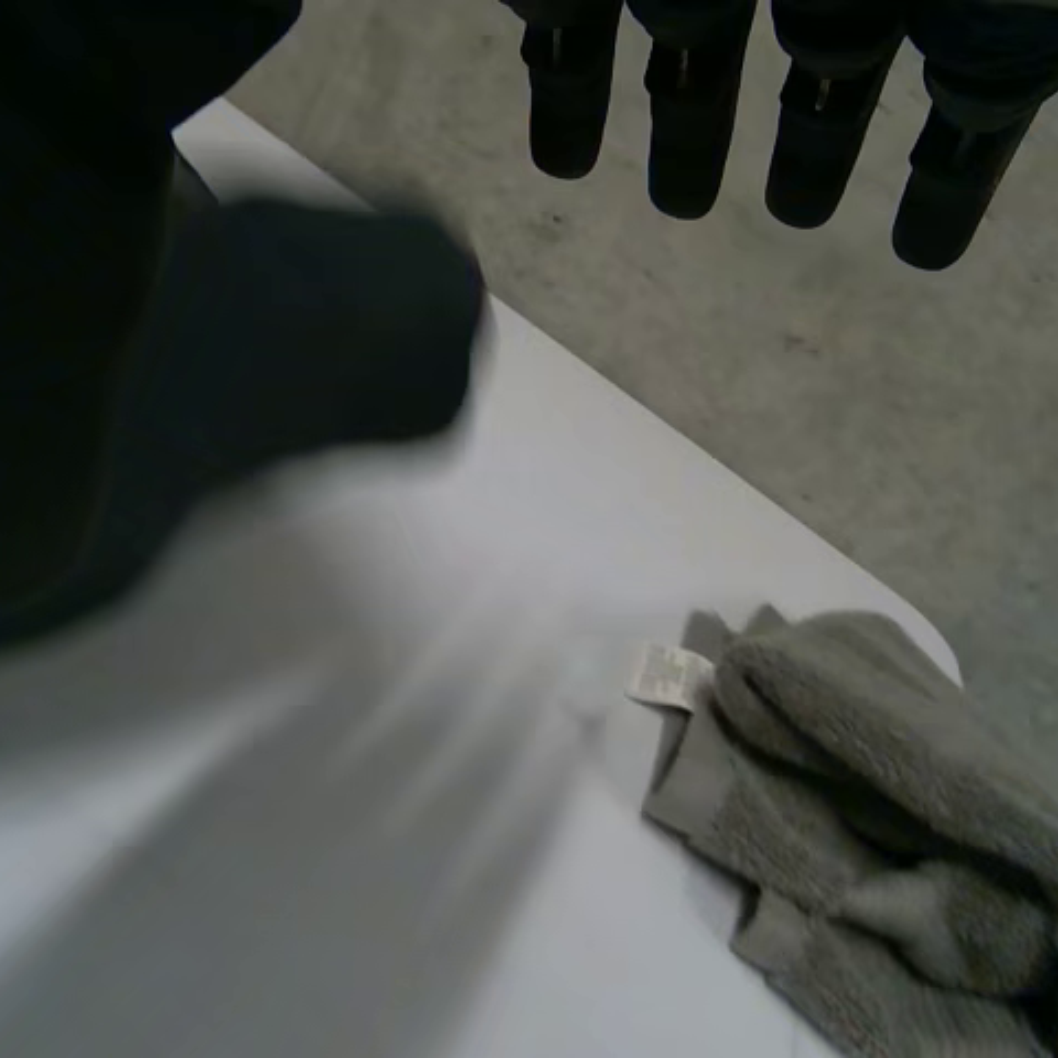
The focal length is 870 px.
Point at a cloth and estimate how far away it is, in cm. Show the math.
Pixel: (940, 915)
Edge pixels: (783, 993), (1029, 770)
Span in pixels = √((1029 - 783)² + (993 - 770)²) = 332 px
Actual span ≈ 11.9 cm
Distance = focal length × actual span / span in pixels = 870 × 11.9 / 332 = 31.2 cm
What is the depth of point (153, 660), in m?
0.26
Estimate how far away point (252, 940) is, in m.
0.22
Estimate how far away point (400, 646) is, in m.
0.32
